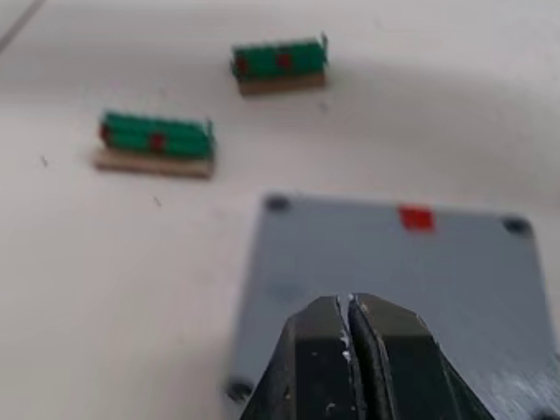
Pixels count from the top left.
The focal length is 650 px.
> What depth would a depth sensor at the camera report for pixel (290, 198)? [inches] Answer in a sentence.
It's about 7.3 inches away.
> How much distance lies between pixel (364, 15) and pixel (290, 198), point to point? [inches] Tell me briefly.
Roughly 9.2 inches in a straight line.
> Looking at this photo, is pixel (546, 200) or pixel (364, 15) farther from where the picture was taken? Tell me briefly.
Looks like pixel (364, 15).
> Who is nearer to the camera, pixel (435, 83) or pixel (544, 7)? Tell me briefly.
Closer: pixel (435, 83)
